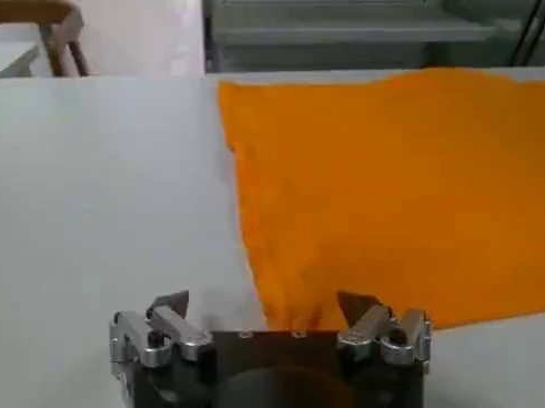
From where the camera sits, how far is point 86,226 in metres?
0.297

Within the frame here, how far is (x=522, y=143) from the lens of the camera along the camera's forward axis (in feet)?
1.489

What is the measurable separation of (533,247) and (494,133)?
214 millimetres

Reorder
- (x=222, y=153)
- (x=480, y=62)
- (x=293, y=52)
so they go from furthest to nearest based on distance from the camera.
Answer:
(x=293, y=52)
(x=480, y=62)
(x=222, y=153)

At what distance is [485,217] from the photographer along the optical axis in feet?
1.100

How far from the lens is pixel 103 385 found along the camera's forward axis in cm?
19.6

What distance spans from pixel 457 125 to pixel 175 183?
364 millimetres

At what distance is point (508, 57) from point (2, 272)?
1424mm

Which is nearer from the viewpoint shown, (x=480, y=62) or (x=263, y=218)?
(x=263, y=218)

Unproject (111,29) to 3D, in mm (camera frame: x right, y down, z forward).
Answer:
(-702, -762, 1544)

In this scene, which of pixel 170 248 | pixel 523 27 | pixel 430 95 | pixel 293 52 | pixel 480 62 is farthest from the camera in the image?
pixel 293 52

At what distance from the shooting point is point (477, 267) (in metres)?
0.287

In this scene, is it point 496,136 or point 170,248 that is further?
point 496,136

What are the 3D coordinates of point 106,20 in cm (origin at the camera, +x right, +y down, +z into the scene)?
(-71.7, -79.0, 152.1)

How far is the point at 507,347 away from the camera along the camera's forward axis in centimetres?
23.6

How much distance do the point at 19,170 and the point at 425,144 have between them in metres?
0.448

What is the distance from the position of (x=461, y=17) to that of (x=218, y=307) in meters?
1.525

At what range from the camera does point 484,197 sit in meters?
0.360

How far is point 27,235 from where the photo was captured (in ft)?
0.930

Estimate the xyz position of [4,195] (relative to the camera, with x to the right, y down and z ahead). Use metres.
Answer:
(-0.252, -0.008, 0.323)

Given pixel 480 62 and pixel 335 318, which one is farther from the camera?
pixel 480 62

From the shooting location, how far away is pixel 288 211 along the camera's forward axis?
1.068 feet

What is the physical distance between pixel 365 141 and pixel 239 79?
0.259 metres
